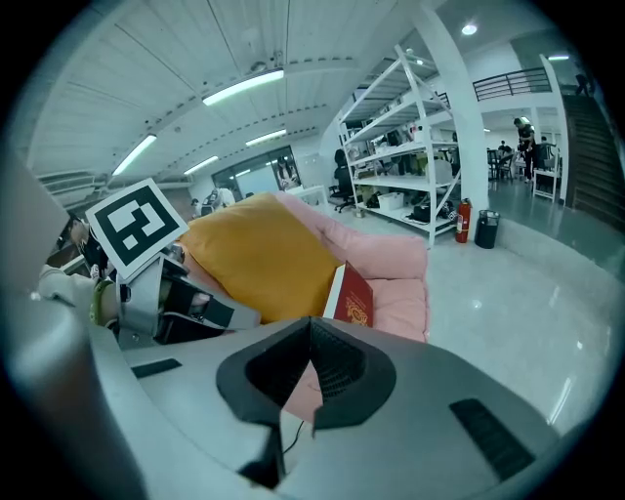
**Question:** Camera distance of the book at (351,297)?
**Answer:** In this image, the depth of the book at (351,297) is roughly 0.4 meters.

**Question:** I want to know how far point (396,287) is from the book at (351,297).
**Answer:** From point (396,287) to the book at (351,297) it is 0.2 meters.

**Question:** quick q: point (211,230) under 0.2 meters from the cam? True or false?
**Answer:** false

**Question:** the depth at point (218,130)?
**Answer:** Looking through the camera, point (218,130) is about 2.7 meters away.

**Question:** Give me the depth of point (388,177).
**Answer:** From the lens, point (388,177) is about 2.2 meters away.

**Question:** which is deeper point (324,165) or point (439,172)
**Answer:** As for point (324,165) and point (439,172), the farther away is point (324,165).

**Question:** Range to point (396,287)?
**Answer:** The distance from the camera to point (396,287) comes out to 0.5 meters.

